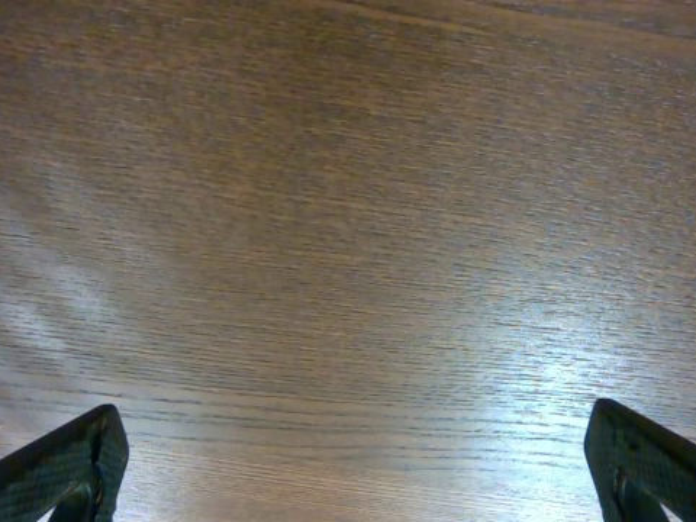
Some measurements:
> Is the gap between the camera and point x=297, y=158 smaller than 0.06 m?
no
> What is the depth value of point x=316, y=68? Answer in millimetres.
133 mm
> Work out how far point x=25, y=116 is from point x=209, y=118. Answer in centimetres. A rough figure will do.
6 cm
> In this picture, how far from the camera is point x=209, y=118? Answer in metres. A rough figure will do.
0.14 m
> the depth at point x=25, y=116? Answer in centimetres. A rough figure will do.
14 cm
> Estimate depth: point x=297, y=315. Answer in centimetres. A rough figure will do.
17 cm
